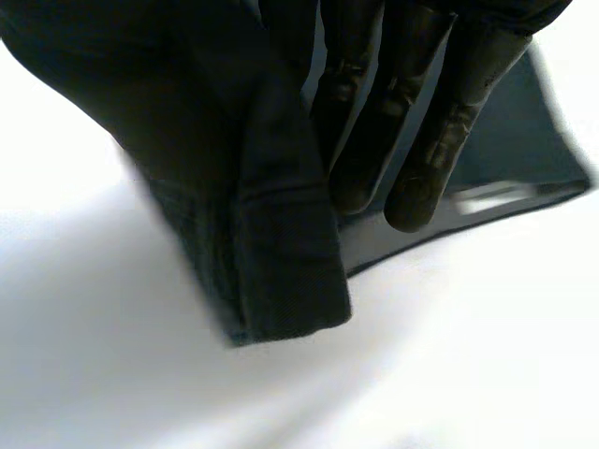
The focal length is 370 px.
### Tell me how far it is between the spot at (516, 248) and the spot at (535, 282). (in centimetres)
2.6 centimetres

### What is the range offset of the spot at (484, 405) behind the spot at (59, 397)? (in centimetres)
4.6 centimetres

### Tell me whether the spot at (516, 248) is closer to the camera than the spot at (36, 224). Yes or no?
No

